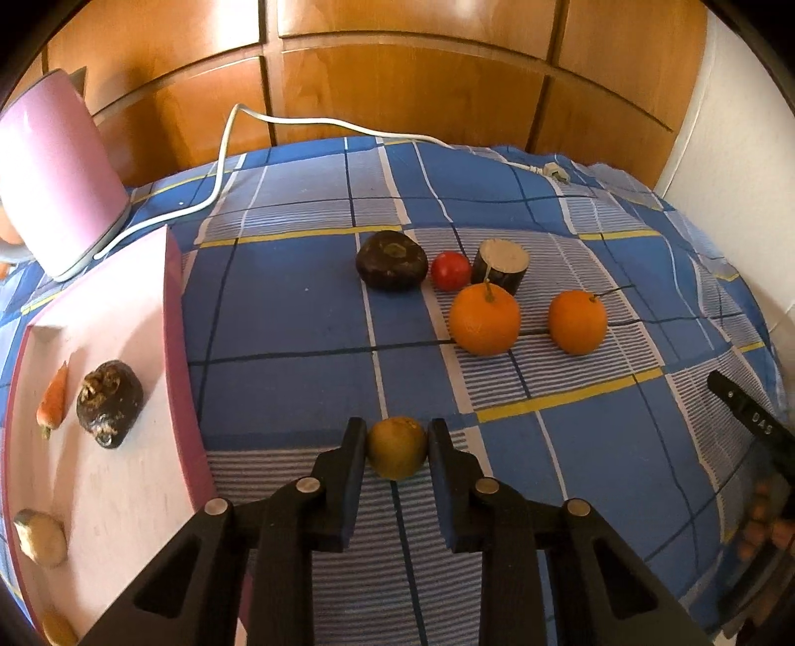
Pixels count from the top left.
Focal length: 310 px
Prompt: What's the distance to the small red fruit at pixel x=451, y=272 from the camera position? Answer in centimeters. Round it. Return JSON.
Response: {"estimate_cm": 17}

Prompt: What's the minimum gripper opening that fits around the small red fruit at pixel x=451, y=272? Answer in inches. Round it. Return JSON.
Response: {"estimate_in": 1}

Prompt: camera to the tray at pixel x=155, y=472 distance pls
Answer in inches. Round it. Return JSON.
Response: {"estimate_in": 4}

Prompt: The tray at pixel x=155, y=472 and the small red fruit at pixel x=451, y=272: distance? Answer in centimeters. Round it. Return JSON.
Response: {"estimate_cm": 19}

